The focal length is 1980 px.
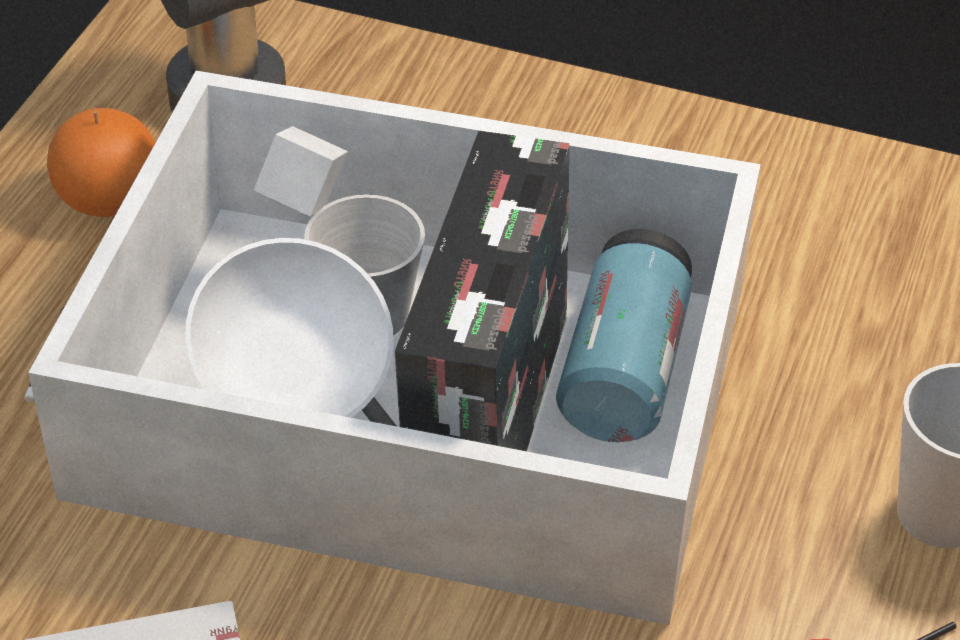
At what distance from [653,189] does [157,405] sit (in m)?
0.381

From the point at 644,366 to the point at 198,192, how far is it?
355 millimetres

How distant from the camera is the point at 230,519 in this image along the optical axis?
124.1cm

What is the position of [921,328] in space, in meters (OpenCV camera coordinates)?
(0.311, 0.006, 1.389)

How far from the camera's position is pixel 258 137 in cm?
140.3

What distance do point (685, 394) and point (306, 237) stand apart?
0.277 metres

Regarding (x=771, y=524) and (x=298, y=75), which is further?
(x=298, y=75)

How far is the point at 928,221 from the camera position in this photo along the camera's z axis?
146.8 centimetres

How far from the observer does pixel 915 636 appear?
1.205 metres

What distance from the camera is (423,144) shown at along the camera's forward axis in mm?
1370

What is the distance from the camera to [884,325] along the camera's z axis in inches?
54.76

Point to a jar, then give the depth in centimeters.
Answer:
(626, 337), 127.9 centimeters

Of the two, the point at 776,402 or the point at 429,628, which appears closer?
the point at 429,628

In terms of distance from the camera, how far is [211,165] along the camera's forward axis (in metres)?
1.422

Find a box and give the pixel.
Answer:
(490, 297)

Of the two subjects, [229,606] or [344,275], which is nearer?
[229,606]

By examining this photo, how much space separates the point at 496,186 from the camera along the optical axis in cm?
124.3

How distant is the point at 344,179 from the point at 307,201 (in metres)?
0.096

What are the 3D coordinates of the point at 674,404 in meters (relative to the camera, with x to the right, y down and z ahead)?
(0.131, 0.057, 1.332)
